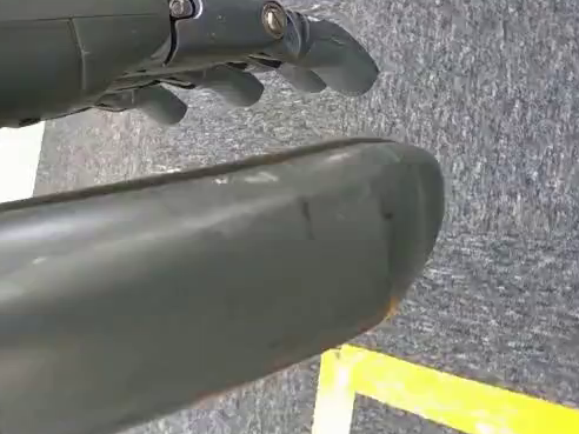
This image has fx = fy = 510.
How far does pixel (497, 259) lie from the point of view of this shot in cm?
~52.0 cm
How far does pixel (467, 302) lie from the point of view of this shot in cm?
~53.4 cm
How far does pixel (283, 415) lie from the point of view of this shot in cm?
~67.0 cm
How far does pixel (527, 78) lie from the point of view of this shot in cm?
~51.7 cm
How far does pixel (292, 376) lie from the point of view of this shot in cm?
~66.7 cm
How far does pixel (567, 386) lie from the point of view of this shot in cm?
~47.3 cm
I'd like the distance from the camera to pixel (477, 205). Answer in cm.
~53.7 cm
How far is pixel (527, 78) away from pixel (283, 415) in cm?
~49.3 cm
